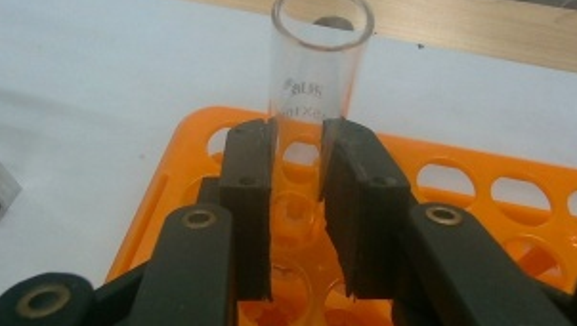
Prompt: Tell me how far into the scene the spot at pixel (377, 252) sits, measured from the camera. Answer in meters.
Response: About 0.080m.

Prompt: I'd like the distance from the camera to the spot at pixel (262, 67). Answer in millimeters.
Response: Roughly 229mm.

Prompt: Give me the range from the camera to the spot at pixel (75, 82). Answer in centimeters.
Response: 21.4cm from the camera.

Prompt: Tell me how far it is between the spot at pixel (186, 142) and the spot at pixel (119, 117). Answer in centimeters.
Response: I get 8.6cm.

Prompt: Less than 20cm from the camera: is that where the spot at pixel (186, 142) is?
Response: Yes

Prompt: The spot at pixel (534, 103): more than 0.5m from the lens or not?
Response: No

